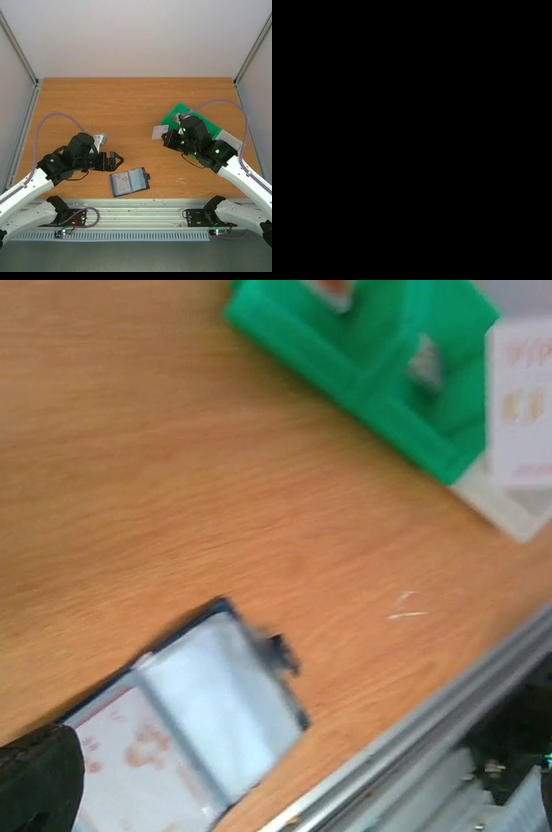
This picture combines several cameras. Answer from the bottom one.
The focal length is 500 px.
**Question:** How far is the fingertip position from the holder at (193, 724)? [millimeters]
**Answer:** About 195 millimeters

